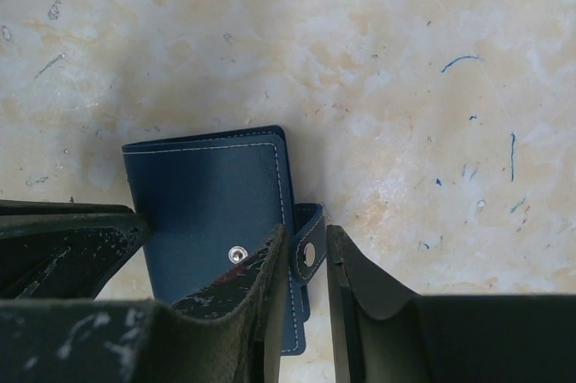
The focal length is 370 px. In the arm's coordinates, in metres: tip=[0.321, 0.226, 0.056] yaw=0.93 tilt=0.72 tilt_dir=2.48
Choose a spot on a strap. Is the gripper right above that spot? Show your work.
Strap: pixel (306, 256)
Spot straight below the gripper: (308, 219)
Offset right in the image: about 0.000 m
Offset up in the image: about -0.015 m
Image right, in the arm's axes = (cos(yaw), sin(yaw)) = (cos(0.93), sin(0.93)) = (0.598, 0.802)
Image up, in the arm's axes = (-sin(yaw), cos(yaw)) = (-0.802, 0.598)
Move = offset right * image right + offset up * image up = 0.000 * (0.598, 0.802) + (-0.015) * (-0.802, 0.598) = (0.012, -0.009) m
Target = tip + move = (0.321, 0.226) + (0.012, -0.009) = (0.333, 0.217) m
Length of the move = sqrt(0.012^2 + (-0.009)^2) = 0.015 m
Lined up (within 0.02 m)? 0.015 < 0.02, so yes
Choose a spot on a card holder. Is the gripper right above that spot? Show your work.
Card holder: pixel (210, 188)
Spot straight below the gripper: (308, 219)
Offset right in the image: about -0.042 m
Offset up in the image: about 0.015 m
Image right, in the arm's axes = (cos(yaw), sin(yaw)) = (cos(0.93), sin(0.93)) = (0.598, 0.802)
Image up, in the arm's axes = (-sin(yaw), cos(yaw)) = (-0.802, 0.598)
Move = offset right * image right + offset up * image up = -0.042 * (0.598, 0.802) + 0.015 * (-0.802, 0.598) = (-0.037, -0.025) m
Target = tip + move = (0.321, 0.226) + (-0.037, -0.025) = (0.284, 0.201) m
Length of the move = sqrt((-0.037)^2 + (-0.025)^2) = 0.045 m
Lined up (within 0.02 m)? 0.045 >= 0.02, so no
